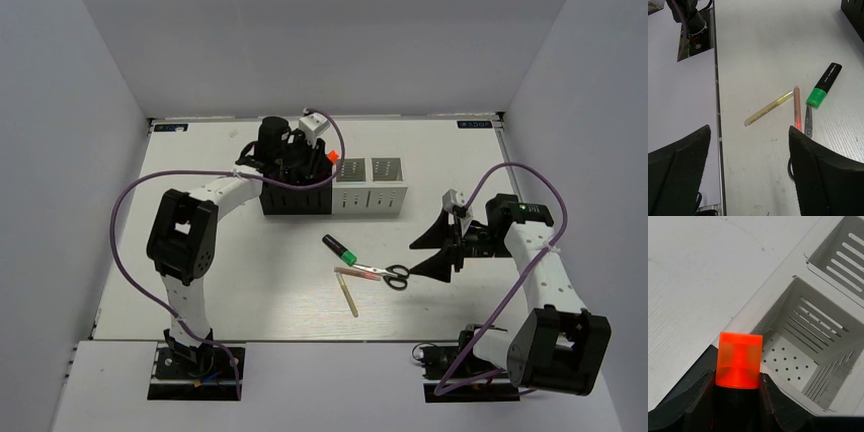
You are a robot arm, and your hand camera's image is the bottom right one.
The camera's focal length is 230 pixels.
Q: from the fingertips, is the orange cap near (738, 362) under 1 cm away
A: no
